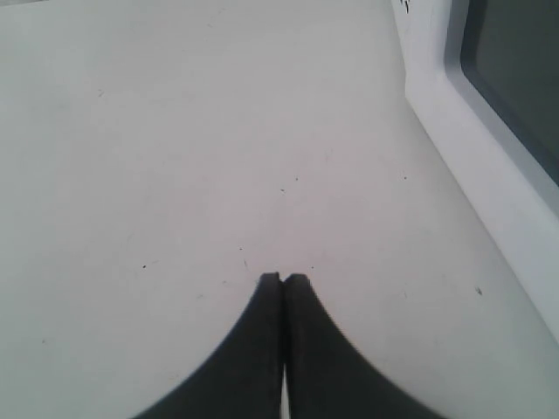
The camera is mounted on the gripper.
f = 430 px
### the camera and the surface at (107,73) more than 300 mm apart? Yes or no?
yes

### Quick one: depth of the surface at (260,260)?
290 mm.

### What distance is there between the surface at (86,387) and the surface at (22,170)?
My estimate is 232 mm.

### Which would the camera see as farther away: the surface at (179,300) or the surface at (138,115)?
The surface at (138,115) is the more distant one.

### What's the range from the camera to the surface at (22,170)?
Maybe 392 mm.

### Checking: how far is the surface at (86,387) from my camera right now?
Its depth is about 242 mm.

